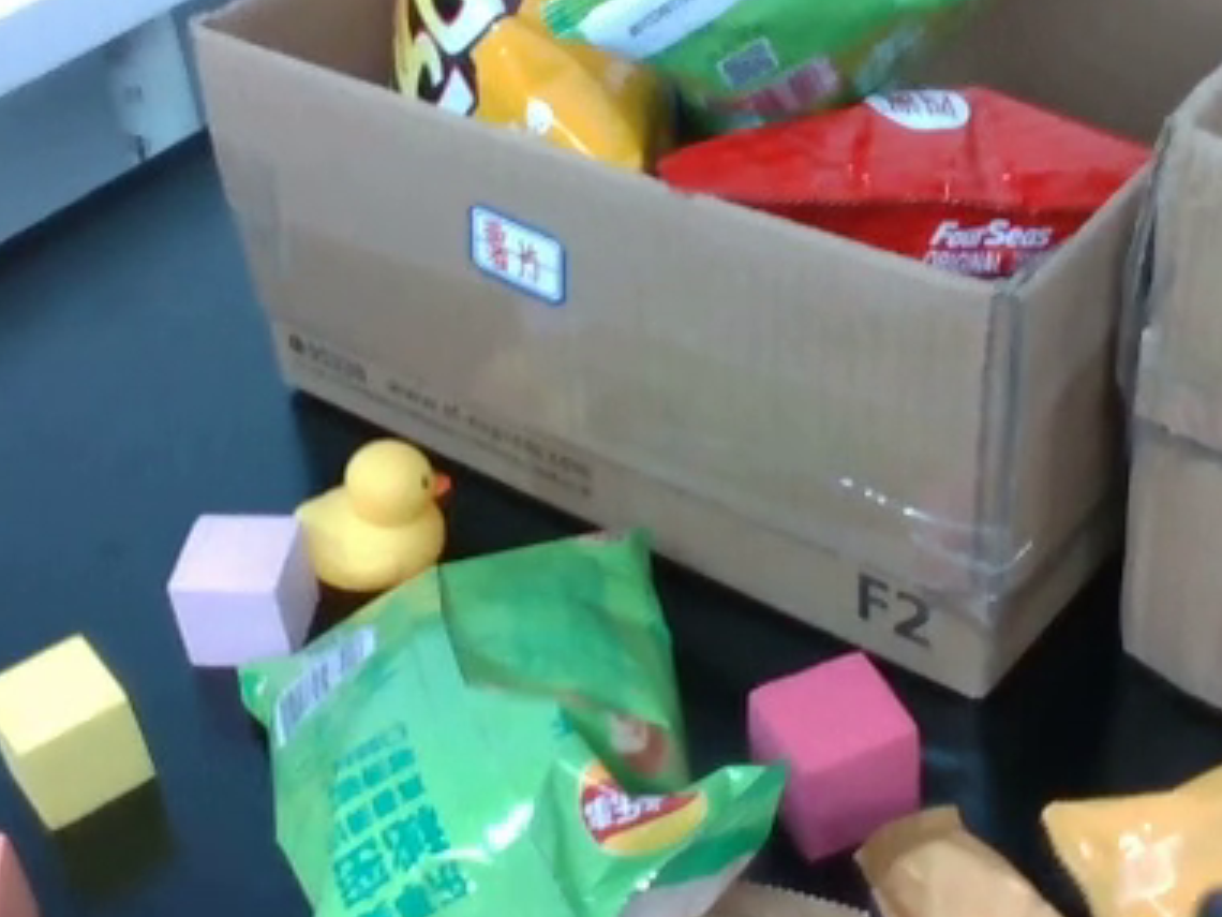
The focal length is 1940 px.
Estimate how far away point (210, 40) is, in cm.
62.7
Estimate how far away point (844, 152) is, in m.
0.559
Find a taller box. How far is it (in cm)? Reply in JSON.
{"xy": [869, 439], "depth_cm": 54.6}
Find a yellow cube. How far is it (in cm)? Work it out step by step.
Location: (62, 722)
Edge pixels: (29, 661), (105, 803)
Apparent span = √((105 − 29)² + (803 − 661)²) = 161 px
Real span ≈ 4.9 cm
Depth = focal length × real span ÷ apparent span = 1940 × 4.9 ÷ 161 = 59.0 cm
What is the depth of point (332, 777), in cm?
50.1
